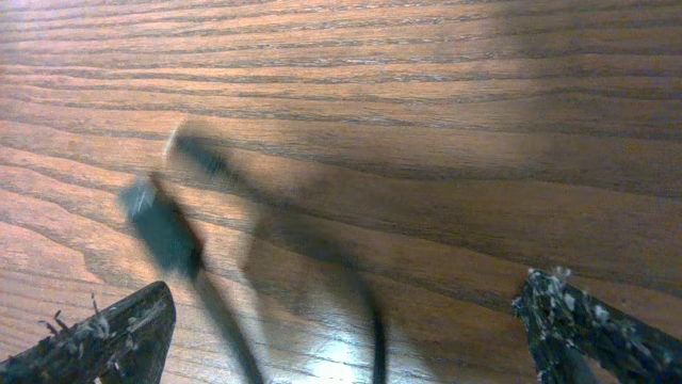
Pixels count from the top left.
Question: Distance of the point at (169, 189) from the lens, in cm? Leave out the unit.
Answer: 13.9

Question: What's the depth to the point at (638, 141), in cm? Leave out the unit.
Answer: 9.5

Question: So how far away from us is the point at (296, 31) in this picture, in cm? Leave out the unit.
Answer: 13.1

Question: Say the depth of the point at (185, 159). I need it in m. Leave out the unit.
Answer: 0.138

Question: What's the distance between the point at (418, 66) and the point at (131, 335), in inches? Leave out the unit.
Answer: 4.4

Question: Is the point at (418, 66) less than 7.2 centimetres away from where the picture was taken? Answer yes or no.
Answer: no

